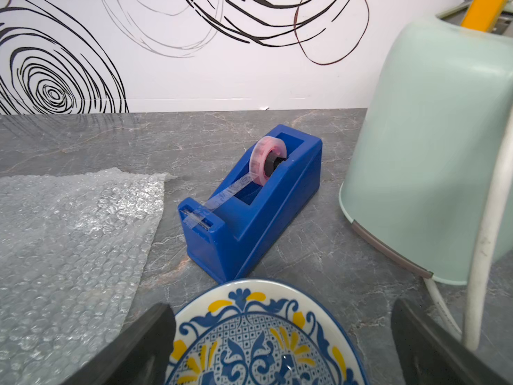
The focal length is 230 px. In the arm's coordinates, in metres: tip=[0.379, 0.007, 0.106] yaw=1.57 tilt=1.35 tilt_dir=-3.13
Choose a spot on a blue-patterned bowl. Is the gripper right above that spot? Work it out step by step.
Blue-patterned bowl: pixel (258, 336)
Where the gripper would land: (287, 367)
Gap right in the picture ≈ -0.019 m
Gap up in the picture ≈ 0.014 m
Picture right, in the arm's axes = (cos(yaw), sin(yaw)) = (cos(1.57), sin(1.57)) = (0.001, 1.000)
Picture up, in the arm's axes = (-sin(yaw), cos(yaw)) = (-1.000, 0.001)
Move = gap right × picture right + gap up × picture up = -0.019 × (0.001, 1.000) + 0.014 × (-1.000, 0.001) = (-0.014, -0.019) m
New position = tip + move = (0.379, 0.007) + (-0.014, -0.019) = (0.365, -0.012) m
Length of the move = √((-0.014)² + (-0.019)²) = 0.024 m
Lined up (within 0.02 m)? 0.024 ≥ 0.02, so no
